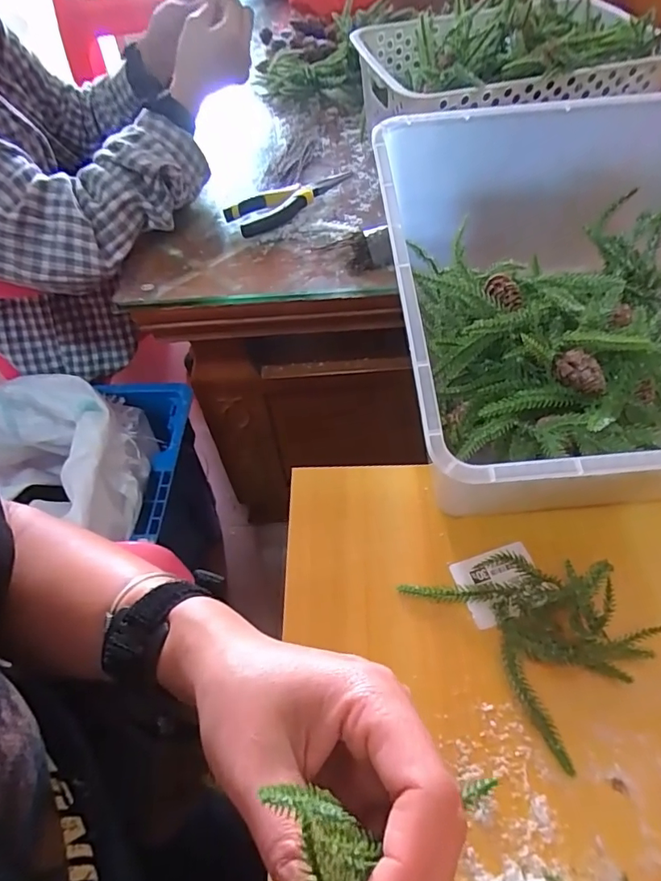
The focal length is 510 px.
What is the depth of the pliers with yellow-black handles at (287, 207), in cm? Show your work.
Edge pixels: (228, 222), (354, 172)
True size ≈ 15.3 cm
Size in pixels = √((354 − 228)² + (222 − 172)²) = 136 px
Depth = focal length × true size ÷ size in pixels = 510 × 15.3 ÷ 136 = 57.4 cm
